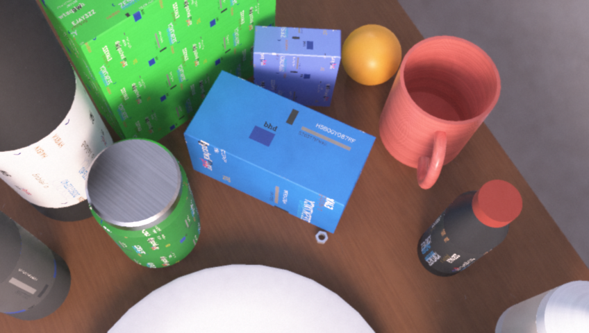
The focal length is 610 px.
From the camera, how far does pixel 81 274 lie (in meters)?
0.516

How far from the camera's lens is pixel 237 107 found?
494 millimetres

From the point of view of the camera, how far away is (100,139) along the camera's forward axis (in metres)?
0.471

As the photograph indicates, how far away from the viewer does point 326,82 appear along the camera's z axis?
54.5 centimetres

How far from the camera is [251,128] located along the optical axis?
48.8 cm

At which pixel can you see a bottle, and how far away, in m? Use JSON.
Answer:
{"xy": [469, 228], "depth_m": 0.430}

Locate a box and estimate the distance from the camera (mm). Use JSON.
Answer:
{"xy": [277, 150], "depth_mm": 482}

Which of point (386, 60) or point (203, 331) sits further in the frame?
point (386, 60)

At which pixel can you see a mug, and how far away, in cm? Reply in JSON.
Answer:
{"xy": [442, 93], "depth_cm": 58.5}

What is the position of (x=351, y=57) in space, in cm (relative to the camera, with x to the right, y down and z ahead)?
(5.3, -10.1, 56.0)

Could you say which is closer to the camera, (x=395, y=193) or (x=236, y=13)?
(x=236, y=13)

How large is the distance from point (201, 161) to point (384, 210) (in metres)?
0.170

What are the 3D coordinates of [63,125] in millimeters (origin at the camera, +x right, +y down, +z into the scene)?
(-153, -27, 403)

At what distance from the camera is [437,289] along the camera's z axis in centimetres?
52.7

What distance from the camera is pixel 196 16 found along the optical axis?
452 mm

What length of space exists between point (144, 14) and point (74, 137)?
98 millimetres

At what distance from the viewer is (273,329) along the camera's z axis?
1.644ft

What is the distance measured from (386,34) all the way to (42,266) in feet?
1.148

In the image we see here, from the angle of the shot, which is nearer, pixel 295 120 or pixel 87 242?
pixel 295 120

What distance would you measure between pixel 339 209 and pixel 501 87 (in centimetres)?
67.9
